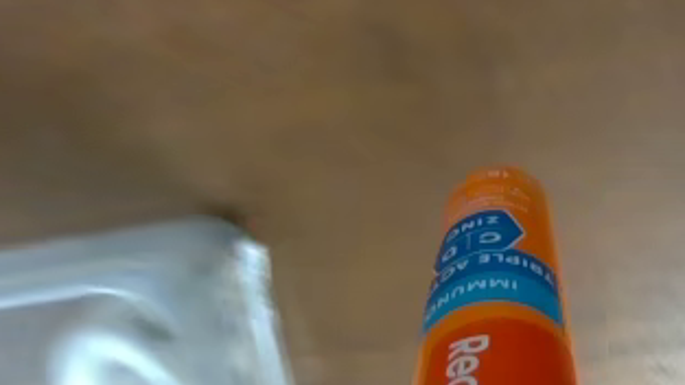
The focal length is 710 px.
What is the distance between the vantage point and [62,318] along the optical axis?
1.081 feet

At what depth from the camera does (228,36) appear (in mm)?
287

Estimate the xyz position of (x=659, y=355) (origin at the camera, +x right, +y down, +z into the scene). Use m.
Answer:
(0.137, 0.071, 0.288)

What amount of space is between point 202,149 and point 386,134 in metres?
0.07

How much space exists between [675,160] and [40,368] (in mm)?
289

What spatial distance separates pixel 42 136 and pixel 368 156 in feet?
0.43

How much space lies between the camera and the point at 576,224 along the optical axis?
280mm

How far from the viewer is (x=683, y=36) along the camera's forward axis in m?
0.26

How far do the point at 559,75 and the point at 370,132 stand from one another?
77mm

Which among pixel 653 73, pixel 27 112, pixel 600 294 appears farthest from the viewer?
pixel 27 112

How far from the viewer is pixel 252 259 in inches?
12.13

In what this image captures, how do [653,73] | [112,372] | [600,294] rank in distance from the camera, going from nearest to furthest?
1. [653,73]
2. [600,294]
3. [112,372]

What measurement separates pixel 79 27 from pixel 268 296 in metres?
0.13

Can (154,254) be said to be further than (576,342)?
Yes

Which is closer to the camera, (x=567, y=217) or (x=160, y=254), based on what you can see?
(x=567, y=217)

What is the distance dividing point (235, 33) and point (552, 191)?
13.9cm

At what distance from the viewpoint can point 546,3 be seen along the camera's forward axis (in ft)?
0.86

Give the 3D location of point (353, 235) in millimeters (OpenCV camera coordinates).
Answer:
(6, 18, 298)

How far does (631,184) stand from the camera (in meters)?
0.27

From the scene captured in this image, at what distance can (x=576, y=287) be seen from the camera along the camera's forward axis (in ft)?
0.94

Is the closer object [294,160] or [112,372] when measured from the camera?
[294,160]

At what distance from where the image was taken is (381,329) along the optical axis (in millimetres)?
306

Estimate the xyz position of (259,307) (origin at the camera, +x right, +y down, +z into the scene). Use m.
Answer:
(-0.034, 0.050, 0.313)
